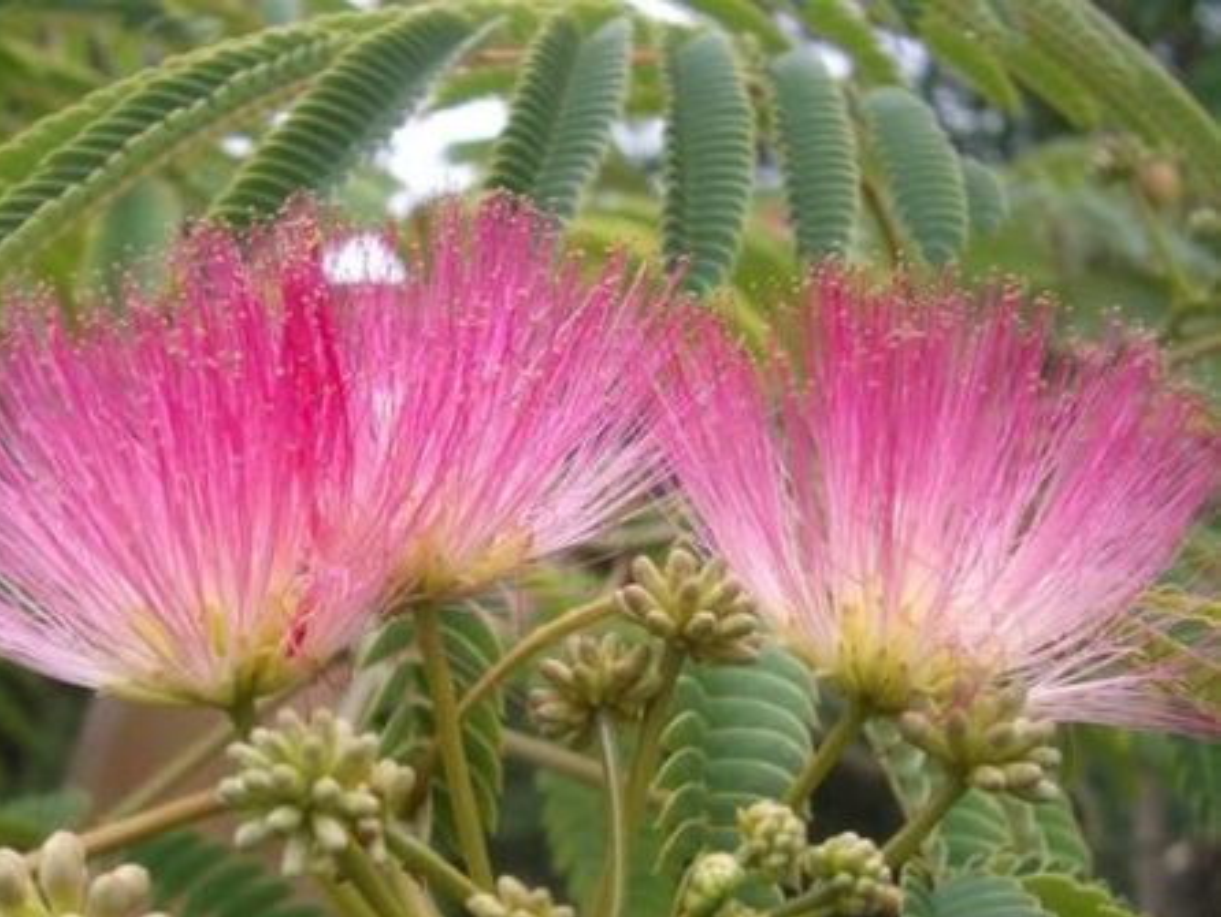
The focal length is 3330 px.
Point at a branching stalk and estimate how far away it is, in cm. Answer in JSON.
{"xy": [453, 743], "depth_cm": 32.9}
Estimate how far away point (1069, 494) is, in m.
0.334
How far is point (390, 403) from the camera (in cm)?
32.5
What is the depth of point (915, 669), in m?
0.334
